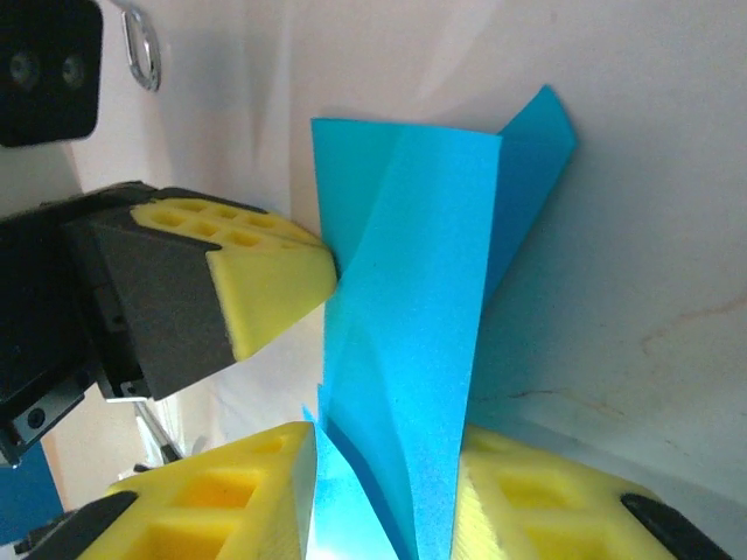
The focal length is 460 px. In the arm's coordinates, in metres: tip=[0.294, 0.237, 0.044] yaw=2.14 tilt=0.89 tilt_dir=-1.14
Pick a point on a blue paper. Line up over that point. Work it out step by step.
Blue paper: at (409, 201)
Spot straight below the gripper: (448, 404)
Error right in the image ≈ -0.018 m
Error up in the image ≈ 0.044 m
Image right, in the arm's axes = (cos(yaw), sin(yaw)) = (cos(2.14), sin(2.14)) = (-0.539, 0.842)
Image up, in the arm's axes = (-sin(yaw), cos(yaw)) = (-0.842, -0.539)
Move = error right × image right + error up × image up = -0.018 × (-0.539, 0.842) + 0.044 × (-0.842, -0.539) = (-0.027, -0.039) m
Target = tip + move = (0.294, 0.237) + (-0.027, -0.039) = (0.267, 0.198) m
Distance to move = √((-0.027)² + (-0.039)²) = 0.047 m
Lined up already (within 0.02 m)? 0.047 ≥ 0.02, so no
